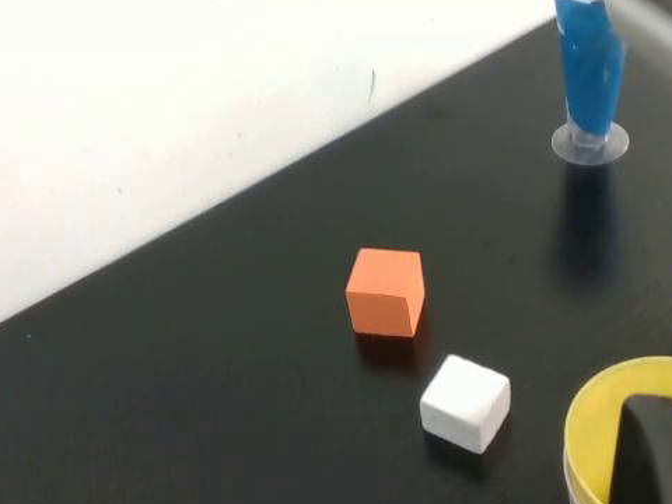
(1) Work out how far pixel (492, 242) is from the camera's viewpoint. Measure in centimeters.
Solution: Around 55.0 centimeters.
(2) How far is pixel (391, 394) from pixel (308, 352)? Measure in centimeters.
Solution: Around 6.1 centimeters.
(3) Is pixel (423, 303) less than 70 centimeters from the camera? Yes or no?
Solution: Yes.
